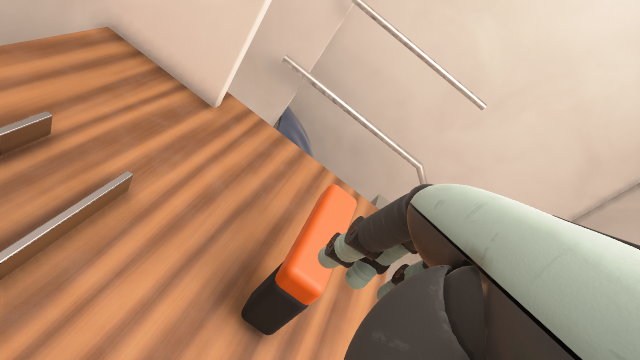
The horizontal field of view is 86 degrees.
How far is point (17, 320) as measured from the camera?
12.39 inches

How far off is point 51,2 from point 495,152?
1763 mm

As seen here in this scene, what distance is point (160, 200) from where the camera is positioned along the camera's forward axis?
0.474 metres

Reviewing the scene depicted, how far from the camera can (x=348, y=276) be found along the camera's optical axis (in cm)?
20.0

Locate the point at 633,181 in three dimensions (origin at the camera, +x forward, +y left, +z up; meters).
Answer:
(1.596, -1.456, -0.007)

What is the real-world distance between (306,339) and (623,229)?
67.19 inches

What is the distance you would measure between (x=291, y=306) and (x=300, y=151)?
410mm

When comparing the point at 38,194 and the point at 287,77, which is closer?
the point at 38,194

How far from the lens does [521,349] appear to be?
0.177 feet

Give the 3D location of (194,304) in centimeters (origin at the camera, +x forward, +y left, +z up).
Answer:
(41.1, 15.0, -14.9)

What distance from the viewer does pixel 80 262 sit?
372 mm

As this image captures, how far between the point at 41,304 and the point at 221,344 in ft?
0.599

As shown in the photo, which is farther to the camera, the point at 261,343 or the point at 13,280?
the point at 261,343

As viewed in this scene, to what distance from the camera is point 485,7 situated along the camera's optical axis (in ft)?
4.690

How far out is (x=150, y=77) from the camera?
619 millimetres

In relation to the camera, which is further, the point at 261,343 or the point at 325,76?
the point at 325,76

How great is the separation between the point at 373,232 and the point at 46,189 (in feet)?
1.395

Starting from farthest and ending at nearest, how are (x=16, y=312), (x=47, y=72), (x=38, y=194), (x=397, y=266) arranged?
(x=397, y=266), (x=47, y=72), (x=38, y=194), (x=16, y=312)

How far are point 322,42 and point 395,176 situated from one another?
35.37 inches

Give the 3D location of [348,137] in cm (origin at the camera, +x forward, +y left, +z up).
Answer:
(192.4, -16.0, 23.8)

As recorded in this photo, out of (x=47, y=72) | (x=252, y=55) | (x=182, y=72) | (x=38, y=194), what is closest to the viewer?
(x=38, y=194)

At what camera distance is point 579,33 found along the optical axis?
1379 millimetres

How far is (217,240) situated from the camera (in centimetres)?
48.3
